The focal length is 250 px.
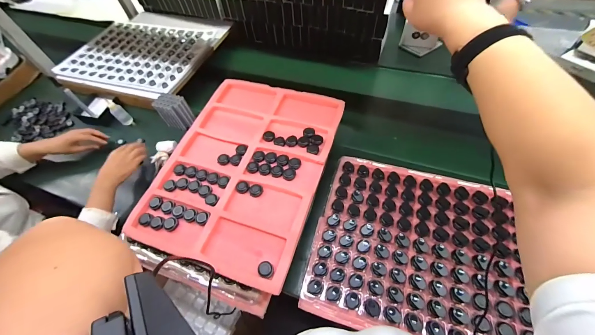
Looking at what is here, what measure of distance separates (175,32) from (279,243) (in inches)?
37.77

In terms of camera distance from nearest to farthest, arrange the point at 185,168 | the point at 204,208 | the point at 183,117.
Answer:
1. the point at 204,208
2. the point at 185,168
3. the point at 183,117

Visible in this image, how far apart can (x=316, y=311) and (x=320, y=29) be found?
2.982 ft

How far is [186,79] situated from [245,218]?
56.7cm

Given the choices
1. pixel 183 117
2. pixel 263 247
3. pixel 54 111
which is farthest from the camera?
pixel 54 111

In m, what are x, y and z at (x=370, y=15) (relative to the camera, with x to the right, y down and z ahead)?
(0.236, -0.493, 0.824)

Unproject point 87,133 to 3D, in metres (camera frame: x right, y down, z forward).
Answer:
(-0.623, -0.099, 0.751)

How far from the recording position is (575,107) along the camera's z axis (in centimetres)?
22.3

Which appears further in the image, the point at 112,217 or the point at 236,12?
the point at 236,12

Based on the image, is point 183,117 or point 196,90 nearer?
point 183,117

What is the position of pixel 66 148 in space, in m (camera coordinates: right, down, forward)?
(-0.662, -0.055, 0.727)

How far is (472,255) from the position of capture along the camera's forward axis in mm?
514

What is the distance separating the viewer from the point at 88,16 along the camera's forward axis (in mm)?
1413

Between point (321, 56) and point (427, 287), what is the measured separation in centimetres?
88.0

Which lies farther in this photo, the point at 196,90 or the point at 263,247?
the point at 196,90

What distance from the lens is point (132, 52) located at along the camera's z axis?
3.130 ft

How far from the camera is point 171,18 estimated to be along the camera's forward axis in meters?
1.093

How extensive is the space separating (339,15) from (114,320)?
982mm

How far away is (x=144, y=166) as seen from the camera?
2.570 feet

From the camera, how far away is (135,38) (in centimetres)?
101.5

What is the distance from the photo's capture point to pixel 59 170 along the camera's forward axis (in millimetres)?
812

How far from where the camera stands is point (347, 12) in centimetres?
85.0

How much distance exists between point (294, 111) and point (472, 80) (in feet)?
1.486
